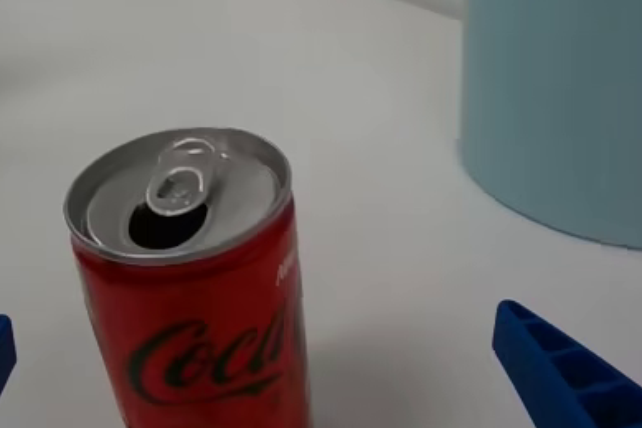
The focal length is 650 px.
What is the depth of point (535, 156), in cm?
27.0
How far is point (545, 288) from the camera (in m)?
0.250
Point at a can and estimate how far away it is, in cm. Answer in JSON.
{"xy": [200, 337], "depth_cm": 14.0}
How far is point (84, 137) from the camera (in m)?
0.390
